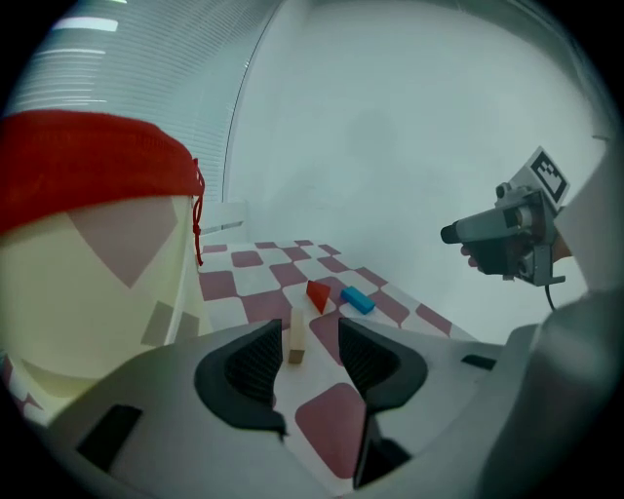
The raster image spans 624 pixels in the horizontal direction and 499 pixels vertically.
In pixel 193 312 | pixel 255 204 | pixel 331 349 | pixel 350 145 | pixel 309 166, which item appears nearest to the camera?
pixel 193 312

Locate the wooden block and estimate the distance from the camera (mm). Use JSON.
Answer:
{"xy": [296, 339], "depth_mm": 144}

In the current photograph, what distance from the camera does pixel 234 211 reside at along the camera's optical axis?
2.187 ft

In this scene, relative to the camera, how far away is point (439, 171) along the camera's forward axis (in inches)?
19.03

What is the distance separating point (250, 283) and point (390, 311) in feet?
0.895

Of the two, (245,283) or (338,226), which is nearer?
(245,283)

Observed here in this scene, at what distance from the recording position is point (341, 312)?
0.770ft

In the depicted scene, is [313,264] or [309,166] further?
[309,166]

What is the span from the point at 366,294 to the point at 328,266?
12.8 cm

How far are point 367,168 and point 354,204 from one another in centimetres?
18.2

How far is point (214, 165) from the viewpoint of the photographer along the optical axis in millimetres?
524

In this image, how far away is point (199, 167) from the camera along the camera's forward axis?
46.6 cm

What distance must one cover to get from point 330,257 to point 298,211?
0.459 meters

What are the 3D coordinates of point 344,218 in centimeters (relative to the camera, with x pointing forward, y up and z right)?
(72.1, 15.4, 16.1)

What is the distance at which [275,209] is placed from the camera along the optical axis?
865 mm

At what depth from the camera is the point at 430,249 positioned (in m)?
0.581

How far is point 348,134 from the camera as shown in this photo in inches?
23.54

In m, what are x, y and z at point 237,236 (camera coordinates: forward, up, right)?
(0.727, 0.069, -0.397)
